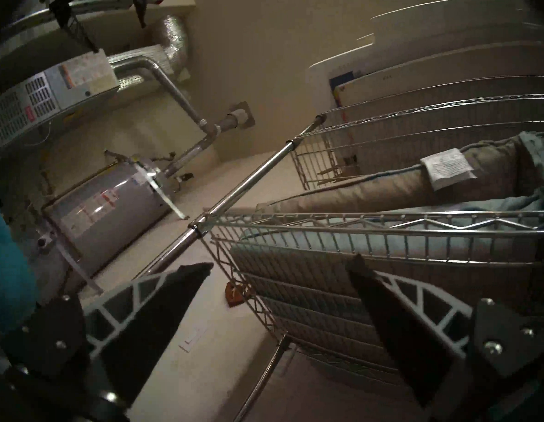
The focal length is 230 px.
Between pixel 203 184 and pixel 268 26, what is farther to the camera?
pixel 203 184

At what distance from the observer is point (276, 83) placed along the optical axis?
2.112 meters

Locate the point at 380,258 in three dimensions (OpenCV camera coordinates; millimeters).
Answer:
(124, 54, 245)

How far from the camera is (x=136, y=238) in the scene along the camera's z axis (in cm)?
197.1

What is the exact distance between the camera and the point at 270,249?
1.176ft

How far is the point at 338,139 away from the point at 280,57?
1.612 metres

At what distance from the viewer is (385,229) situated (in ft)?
0.667

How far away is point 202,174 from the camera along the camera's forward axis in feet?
9.660

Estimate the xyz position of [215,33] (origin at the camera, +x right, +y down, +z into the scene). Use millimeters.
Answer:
(-595, -1840, 2083)

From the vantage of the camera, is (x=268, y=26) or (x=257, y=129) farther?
(x=257, y=129)

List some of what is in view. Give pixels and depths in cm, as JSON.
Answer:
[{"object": "shelf", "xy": [241, 192], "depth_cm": 47.7}]

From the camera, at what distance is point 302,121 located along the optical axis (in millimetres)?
2209

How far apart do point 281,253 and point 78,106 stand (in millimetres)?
1907

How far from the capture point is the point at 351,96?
0.706m

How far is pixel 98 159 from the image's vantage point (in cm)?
201.5

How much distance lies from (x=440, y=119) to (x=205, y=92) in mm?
2735

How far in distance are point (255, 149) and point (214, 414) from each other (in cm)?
258.4

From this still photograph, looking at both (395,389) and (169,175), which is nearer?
(395,389)
